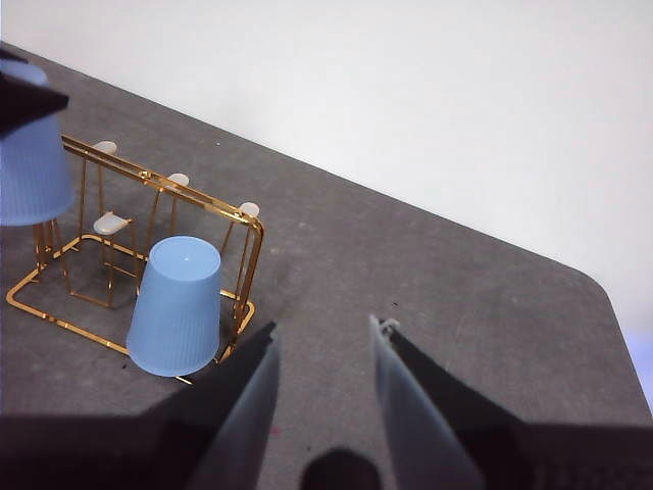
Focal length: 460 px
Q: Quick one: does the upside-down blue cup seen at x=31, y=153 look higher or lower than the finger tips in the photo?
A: The upside-down blue cup seen at x=31, y=153 is higher in the photo.
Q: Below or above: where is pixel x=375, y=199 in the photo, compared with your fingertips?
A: Pixel x=375, y=199 appears above the fingertips in the photo.
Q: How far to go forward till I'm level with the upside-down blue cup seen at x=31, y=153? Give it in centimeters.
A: Along the tool axis, the upside-down blue cup seen at x=31, y=153 sits beyond the tool tip by 14.0 centimeters.
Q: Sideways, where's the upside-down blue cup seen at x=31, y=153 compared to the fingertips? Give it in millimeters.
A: With respect to the gripper tips, the lateral displacement of the upside-down blue cup seen at x=31, y=153 is 167 millimeters to the left.
